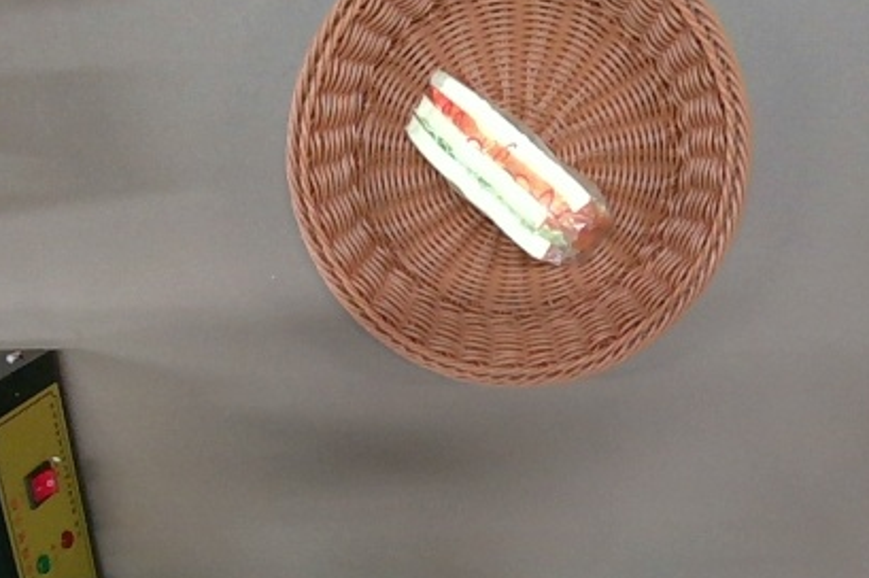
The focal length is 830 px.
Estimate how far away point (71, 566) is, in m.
0.628
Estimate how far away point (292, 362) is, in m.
0.626
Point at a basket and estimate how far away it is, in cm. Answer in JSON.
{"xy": [544, 7], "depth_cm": 52.9}
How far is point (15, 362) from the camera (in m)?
0.584
